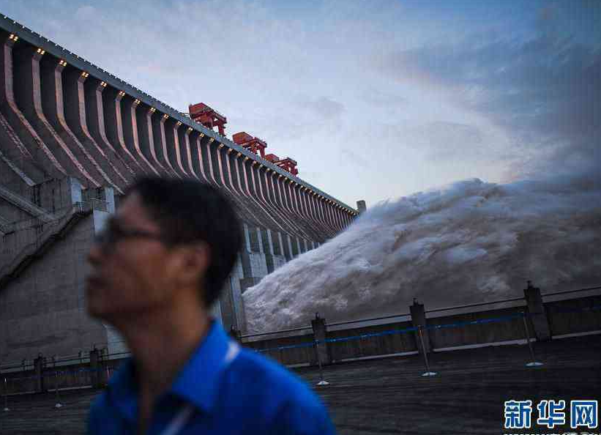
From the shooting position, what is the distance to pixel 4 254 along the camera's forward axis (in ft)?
72.2

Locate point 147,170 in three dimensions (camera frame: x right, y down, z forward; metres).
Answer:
(-12.76, -3.87, 38.08)

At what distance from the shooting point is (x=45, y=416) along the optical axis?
12.1 m

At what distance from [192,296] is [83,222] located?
72.7 ft

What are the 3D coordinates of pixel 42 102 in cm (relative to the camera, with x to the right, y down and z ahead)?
(-2031, -906, 3578)

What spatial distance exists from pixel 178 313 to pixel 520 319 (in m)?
16.5

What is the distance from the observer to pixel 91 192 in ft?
74.2

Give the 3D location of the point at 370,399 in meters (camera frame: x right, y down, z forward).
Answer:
(1.39, 3.60, 9.10)

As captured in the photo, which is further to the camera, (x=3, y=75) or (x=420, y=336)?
(x=3, y=75)

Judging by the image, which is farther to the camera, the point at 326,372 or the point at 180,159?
the point at 180,159

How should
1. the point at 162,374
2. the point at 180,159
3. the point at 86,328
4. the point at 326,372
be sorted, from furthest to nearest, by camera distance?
1. the point at 180,159
2. the point at 86,328
3. the point at 326,372
4. the point at 162,374

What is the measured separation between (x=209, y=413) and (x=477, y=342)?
16423mm

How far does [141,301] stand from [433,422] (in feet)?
21.6

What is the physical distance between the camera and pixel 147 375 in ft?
3.83

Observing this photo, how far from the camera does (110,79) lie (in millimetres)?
40394

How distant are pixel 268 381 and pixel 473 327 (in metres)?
16.3

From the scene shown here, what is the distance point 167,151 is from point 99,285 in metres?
48.2

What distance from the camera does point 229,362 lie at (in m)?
1.11

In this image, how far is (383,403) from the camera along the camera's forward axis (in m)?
8.53

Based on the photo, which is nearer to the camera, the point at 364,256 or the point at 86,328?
the point at 86,328

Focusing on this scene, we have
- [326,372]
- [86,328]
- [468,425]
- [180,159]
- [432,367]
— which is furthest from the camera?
[180,159]

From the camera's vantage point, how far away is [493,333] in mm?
15561

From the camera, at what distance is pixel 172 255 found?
3.84ft
